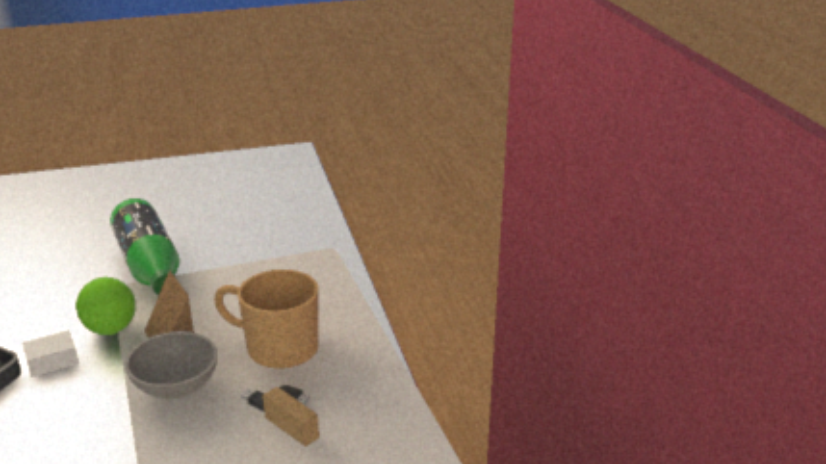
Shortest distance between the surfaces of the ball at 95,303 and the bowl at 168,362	6.5 centimeters
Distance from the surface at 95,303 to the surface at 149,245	12.3 centimeters
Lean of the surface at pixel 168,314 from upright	30°
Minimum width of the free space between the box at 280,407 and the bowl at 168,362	6.5 centimeters
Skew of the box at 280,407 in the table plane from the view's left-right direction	43°
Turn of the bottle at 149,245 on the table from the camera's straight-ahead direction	26°
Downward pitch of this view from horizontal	29°
